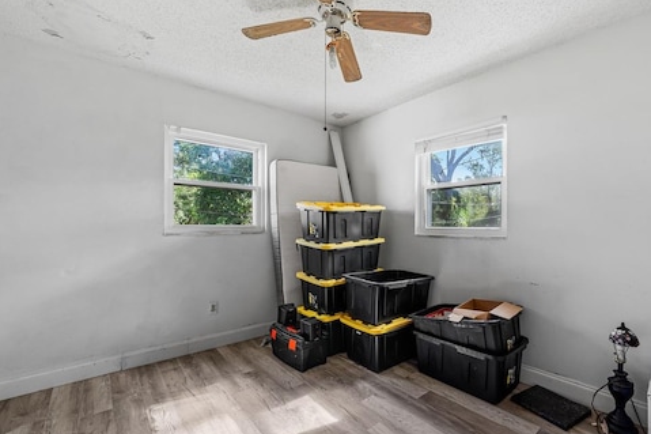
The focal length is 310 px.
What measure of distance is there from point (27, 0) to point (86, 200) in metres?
1.28

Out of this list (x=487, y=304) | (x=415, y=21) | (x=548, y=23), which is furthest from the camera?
(x=487, y=304)

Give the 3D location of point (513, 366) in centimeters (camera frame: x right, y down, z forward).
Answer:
(134, 106, 200)

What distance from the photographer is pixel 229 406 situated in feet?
7.06

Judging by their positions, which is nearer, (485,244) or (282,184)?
(485,244)

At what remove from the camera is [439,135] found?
2.87m

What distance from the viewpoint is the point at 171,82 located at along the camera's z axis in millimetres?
3128

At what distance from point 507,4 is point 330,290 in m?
2.41

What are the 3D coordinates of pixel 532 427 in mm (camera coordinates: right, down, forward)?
(1226, 1244, 1637)

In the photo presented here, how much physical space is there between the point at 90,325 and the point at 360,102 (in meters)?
3.07

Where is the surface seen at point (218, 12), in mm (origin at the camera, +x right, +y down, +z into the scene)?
(-618, -1235, 2102)

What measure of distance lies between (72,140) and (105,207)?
53 centimetres

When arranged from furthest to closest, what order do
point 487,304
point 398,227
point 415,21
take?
point 398,227, point 487,304, point 415,21

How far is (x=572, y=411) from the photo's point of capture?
5.65 feet

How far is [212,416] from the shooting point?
204cm

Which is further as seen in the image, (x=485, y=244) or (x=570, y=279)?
(x=485, y=244)

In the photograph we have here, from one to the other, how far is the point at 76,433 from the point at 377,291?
79.6 inches

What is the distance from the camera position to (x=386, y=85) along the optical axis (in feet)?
9.48

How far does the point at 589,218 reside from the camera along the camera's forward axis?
6.11 feet

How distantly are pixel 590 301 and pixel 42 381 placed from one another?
388cm

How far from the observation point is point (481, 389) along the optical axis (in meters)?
1.95

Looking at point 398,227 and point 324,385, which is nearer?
point 324,385

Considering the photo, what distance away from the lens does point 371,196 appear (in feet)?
12.0
